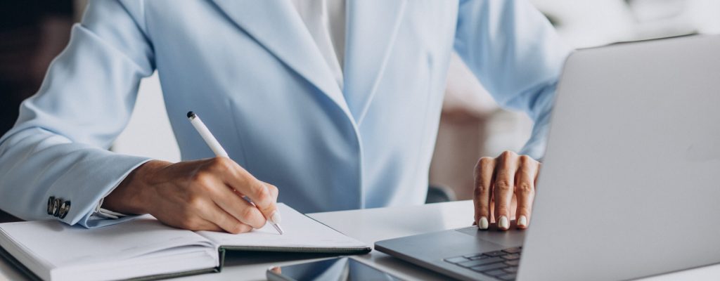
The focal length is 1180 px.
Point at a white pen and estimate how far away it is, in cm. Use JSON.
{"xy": [225, 154], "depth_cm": 98.3}
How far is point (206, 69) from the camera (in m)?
1.225
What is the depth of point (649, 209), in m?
0.830
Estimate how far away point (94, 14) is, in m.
1.189
